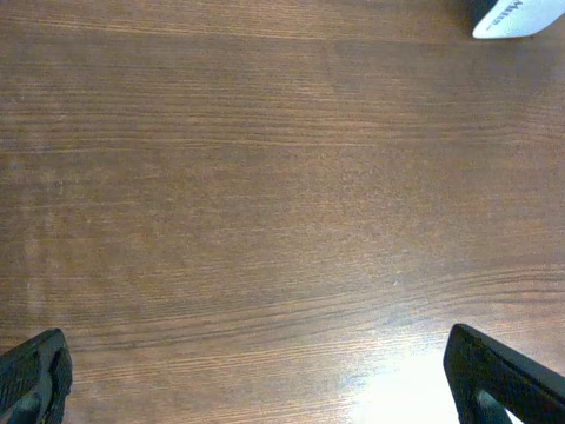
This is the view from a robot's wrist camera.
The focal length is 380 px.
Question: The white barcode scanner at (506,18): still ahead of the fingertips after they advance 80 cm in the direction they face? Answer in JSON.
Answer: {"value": false}

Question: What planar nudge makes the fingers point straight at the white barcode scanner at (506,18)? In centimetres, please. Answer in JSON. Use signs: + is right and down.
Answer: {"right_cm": 24.1, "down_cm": -8.1}

